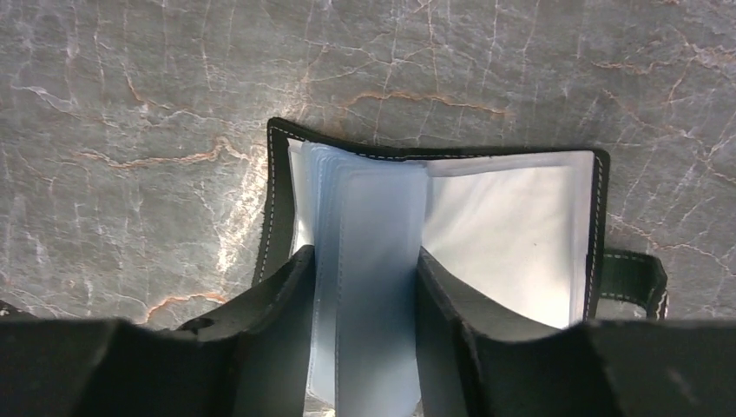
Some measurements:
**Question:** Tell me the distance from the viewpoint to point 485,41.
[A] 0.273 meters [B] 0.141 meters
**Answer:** [B] 0.141 meters

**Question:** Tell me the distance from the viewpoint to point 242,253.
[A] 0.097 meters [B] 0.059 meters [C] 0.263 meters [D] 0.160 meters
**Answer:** [D] 0.160 meters

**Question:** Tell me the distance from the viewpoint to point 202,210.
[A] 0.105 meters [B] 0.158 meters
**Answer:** [B] 0.158 meters

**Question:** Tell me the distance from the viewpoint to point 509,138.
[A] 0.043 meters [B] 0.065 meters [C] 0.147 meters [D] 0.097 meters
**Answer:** [C] 0.147 meters

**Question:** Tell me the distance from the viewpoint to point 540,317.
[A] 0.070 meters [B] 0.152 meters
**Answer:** [B] 0.152 meters

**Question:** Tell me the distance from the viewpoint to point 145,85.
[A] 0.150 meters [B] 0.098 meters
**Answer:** [A] 0.150 meters

